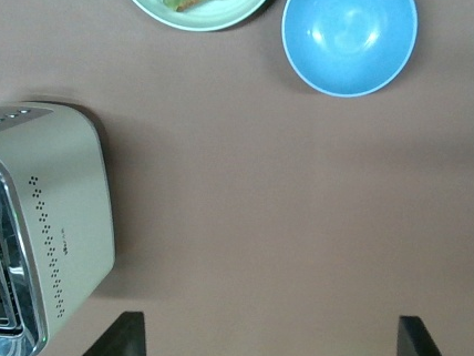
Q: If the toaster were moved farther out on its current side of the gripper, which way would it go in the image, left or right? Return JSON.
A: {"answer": "left"}
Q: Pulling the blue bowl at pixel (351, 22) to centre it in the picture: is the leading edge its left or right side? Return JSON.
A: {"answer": "left"}
